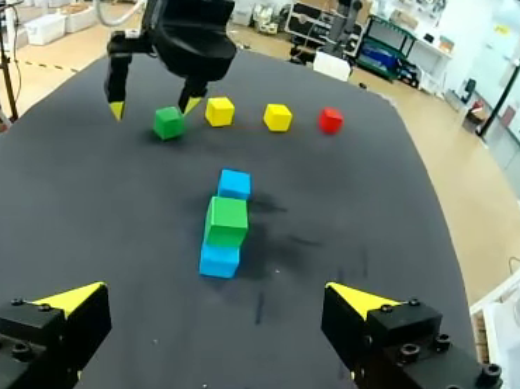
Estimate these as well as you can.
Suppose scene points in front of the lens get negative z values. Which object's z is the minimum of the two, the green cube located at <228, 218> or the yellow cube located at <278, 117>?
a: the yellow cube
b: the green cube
a: the yellow cube
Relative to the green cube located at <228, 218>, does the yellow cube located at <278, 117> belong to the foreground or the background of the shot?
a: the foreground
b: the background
b: the background
